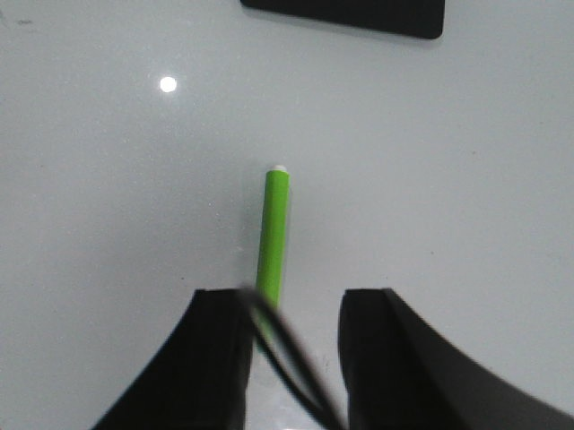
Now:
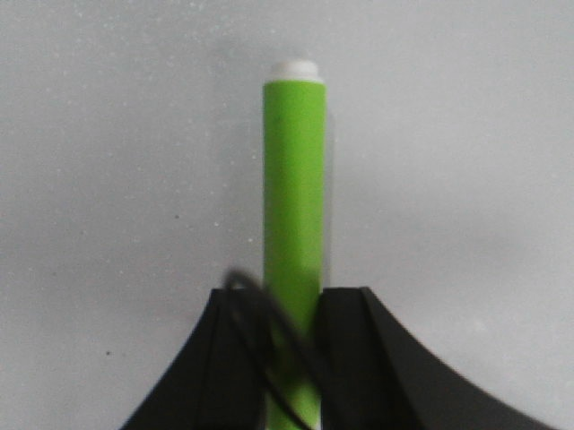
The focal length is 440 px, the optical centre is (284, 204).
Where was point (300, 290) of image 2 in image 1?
[266, 252]
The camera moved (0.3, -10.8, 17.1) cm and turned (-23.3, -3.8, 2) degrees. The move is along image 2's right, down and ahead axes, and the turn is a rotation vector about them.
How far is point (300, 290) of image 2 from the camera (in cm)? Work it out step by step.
Match in image 1: (266, 252)
Lens distortion: small
Without the rotation = (266, 252) rotated by (23.3, 3.8, -2) degrees = (294, 69)
Parallax in y = 69 - 290 = -221 px
Pixels from centre = 69 - 204 = -135 px
Depth = (focal length * move down - pixels from centre * move ahead) / parallax = (440 * (-10.8) - (-135) * 17.1) / (-221) = (-4752 - (-2308.5)) / (-221) = -2443.5 / (-221) = 11.1 cm
